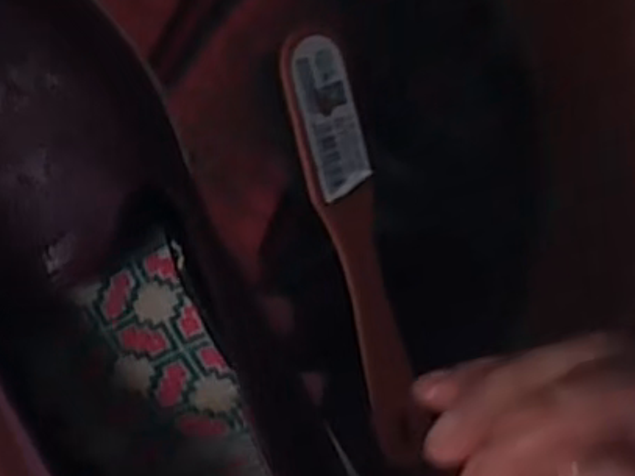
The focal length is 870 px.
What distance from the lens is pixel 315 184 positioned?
1.414 ft

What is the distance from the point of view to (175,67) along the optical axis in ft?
1.476

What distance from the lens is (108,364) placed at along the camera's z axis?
10.47 inches

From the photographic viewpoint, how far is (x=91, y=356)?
0.874 ft

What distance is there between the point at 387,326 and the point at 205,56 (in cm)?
16.5

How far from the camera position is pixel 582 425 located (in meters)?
0.177

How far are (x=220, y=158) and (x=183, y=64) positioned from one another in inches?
2.04

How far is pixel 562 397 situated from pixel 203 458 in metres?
0.119

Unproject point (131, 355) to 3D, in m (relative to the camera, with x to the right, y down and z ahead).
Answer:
(-0.058, 0.036, 0.264)

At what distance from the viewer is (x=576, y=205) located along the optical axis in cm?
45.3

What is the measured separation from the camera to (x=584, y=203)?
0.451 m

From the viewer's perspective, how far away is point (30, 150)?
0.806ft

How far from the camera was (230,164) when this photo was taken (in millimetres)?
450

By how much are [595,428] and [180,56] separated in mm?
327

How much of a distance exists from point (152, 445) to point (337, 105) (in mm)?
218

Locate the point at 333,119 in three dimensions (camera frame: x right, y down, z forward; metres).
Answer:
(0.004, -0.055, 0.430)

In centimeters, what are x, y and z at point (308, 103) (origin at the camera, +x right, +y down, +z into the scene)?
(-0.7, -6.2, 42.5)
